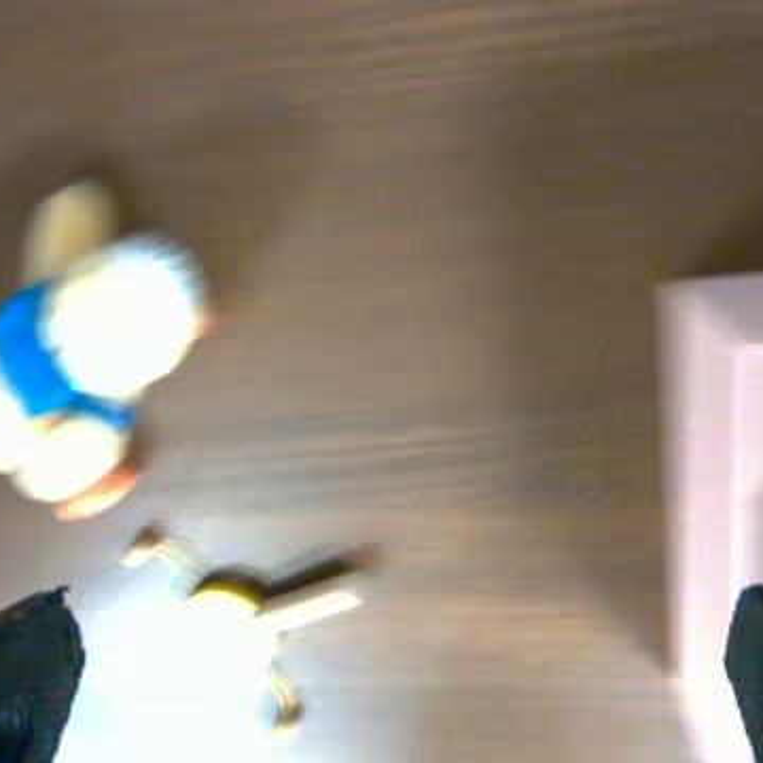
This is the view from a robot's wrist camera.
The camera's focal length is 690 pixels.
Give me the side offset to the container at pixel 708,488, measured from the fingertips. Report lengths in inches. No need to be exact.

right 5 inches

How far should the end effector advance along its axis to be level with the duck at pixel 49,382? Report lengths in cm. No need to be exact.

14 centimetres

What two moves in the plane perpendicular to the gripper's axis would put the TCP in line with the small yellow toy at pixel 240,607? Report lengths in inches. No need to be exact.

left 3 inches and down 7 inches

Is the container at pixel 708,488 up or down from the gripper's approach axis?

down

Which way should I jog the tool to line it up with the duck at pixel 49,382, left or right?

left

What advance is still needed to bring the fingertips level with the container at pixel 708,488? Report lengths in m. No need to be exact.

0.16 metres

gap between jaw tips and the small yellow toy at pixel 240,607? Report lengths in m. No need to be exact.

0.25 metres

